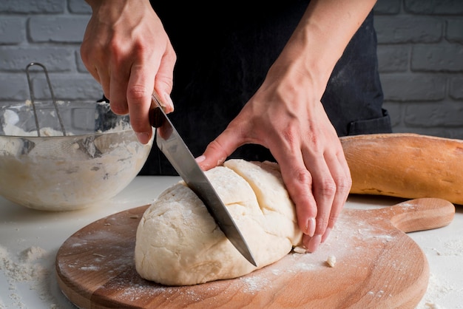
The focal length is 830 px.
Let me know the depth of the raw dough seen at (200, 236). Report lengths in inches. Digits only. 32.2
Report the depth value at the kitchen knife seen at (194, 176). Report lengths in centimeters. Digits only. 83.0
